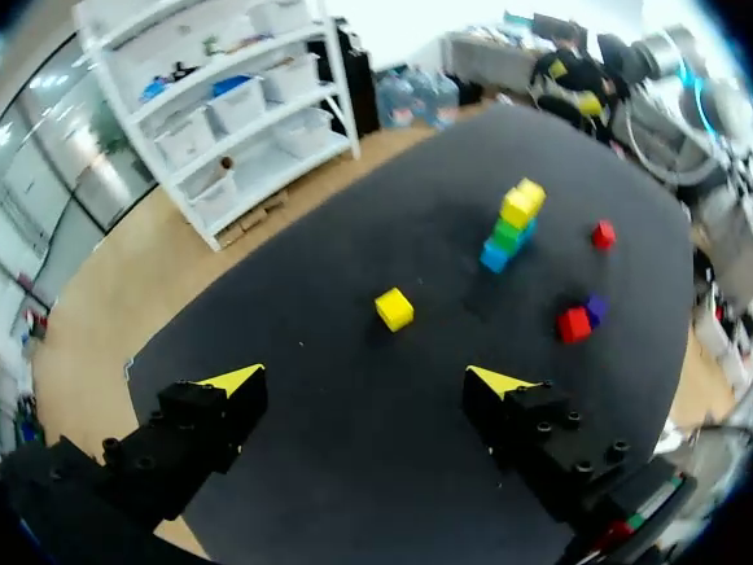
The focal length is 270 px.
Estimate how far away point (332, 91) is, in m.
1.35
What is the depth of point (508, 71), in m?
2.20
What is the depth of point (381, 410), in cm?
26.6
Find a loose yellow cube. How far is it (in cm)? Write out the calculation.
Position in the image: (392, 307)
Edges: (382, 294), (406, 324)
Span in the image = √((406 − 382)² + (324 − 294)²) = 38 px
Actual span ≈ 4.5 cm
Depth = focal length × actual span / span in the image = 270 × 4.5 / 38 = 32.0 cm
